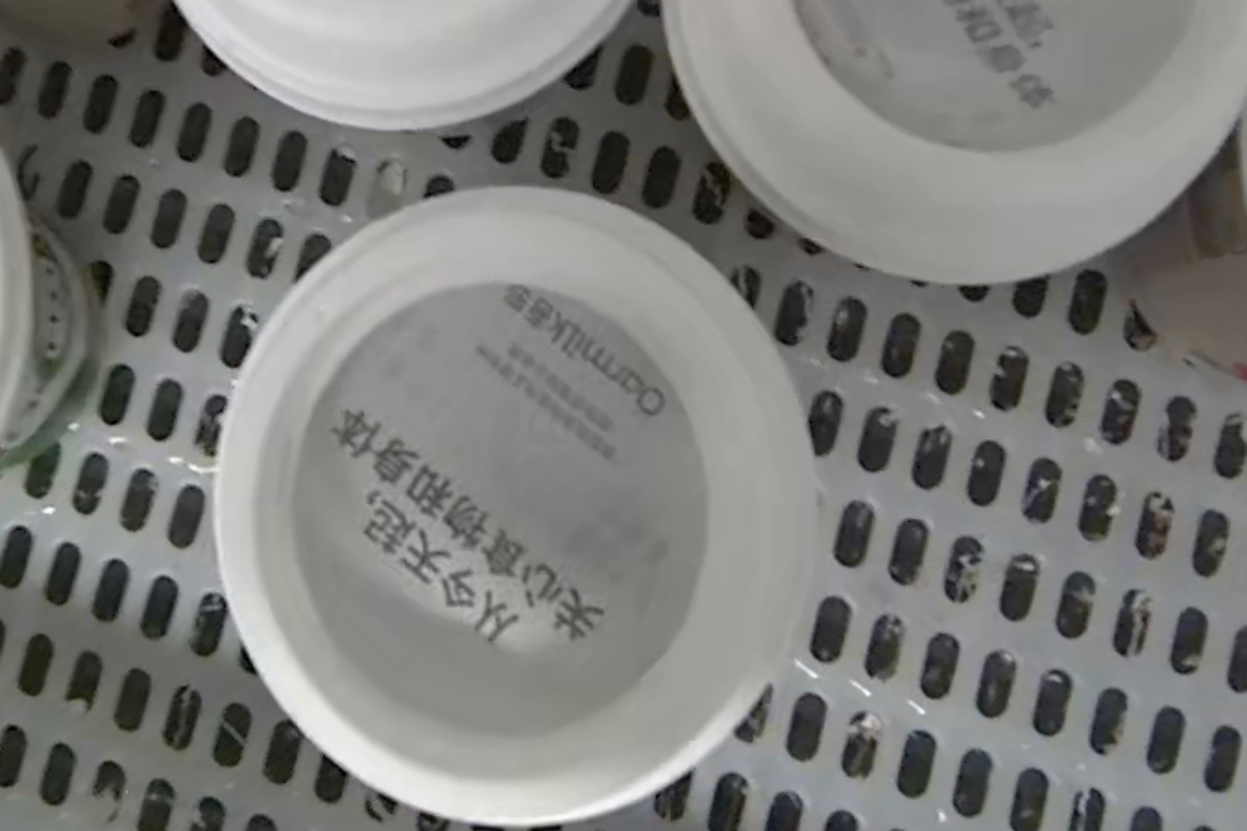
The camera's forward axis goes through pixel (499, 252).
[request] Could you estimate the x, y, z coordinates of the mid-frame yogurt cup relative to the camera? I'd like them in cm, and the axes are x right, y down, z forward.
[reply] 0.7, 2.7, 15.1
